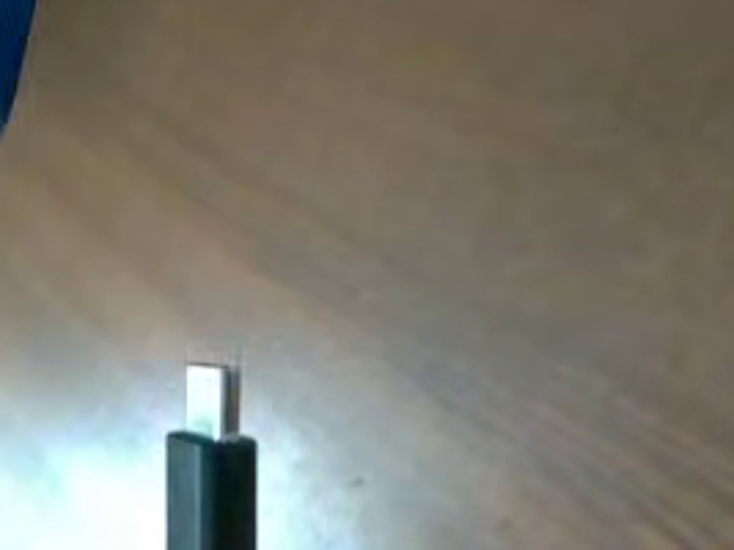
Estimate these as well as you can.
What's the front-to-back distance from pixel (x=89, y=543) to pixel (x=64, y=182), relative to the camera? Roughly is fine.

10 cm

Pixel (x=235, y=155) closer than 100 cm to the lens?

Yes

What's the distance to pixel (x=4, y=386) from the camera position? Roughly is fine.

57 cm

